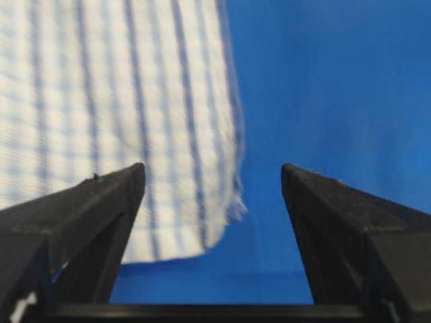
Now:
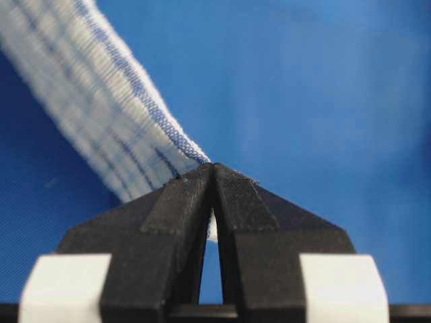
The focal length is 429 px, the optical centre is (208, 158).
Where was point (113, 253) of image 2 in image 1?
on the gripper
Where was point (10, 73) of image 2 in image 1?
out of view
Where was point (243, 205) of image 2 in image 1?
on the gripper
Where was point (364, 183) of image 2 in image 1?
out of view
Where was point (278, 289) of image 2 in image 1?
on the gripper
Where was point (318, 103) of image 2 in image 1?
out of view
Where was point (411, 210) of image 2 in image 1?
out of view
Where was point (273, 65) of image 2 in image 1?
out of view
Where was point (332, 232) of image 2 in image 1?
on the gripper
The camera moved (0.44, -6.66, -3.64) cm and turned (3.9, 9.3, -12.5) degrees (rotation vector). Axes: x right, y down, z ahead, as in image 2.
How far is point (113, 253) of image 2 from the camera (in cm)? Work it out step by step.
Match in image 1: it moves with the camera, so can't triangulate
Depth by eye ≈ 8.9 cm
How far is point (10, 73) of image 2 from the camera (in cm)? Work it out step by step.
Match in image 1: out of view, so can't triangulate
Depth by eye ≈ 28.3 cm
